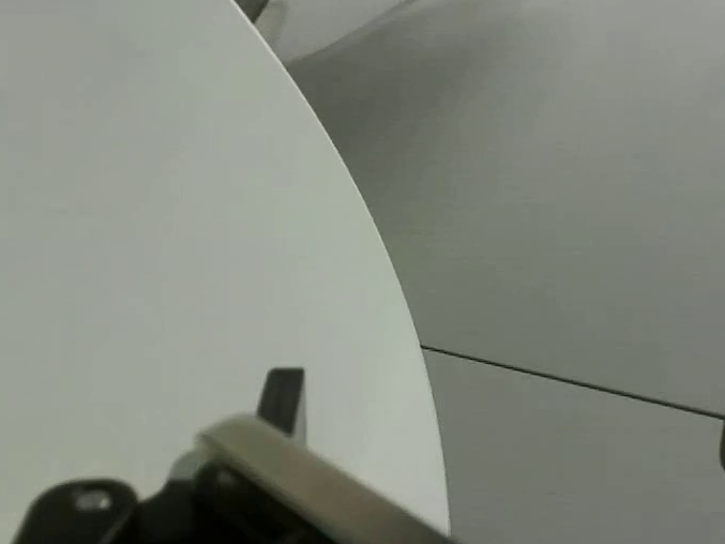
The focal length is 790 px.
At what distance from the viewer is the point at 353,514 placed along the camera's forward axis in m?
0.093

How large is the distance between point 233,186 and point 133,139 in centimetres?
5.0

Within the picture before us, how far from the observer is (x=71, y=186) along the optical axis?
0.848 ft

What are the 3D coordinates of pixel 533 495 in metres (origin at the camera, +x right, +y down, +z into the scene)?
(0.170, 0.222, 0.775)

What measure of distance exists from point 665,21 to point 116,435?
3.148 feet

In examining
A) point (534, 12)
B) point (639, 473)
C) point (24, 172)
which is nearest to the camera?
point (24, 172)

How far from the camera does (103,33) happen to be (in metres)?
0.262

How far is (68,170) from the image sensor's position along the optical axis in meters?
0.257

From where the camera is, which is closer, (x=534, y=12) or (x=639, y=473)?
(x=639, y=473)

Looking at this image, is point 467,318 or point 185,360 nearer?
point 185,360

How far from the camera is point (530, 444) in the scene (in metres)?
0.800

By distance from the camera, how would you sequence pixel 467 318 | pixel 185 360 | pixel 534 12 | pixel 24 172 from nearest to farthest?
pixel 24 172
pixel 185 360
pixel 467 318
pixel 534 12

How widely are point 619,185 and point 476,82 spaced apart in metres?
0.280

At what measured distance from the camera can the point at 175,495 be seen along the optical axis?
0.113 m

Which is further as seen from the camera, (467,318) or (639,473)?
(467,318)

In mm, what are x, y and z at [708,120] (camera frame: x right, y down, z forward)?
(403, -177, 916)

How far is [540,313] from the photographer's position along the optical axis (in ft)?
2.870

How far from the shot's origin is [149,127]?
280mm

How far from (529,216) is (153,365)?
723 millimetres

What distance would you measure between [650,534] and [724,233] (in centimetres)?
33.0

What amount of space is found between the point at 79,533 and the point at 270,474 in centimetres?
2.5

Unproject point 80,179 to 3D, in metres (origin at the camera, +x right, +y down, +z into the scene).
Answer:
(-0.093, -0.031, 0.261)

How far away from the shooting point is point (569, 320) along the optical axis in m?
0.854
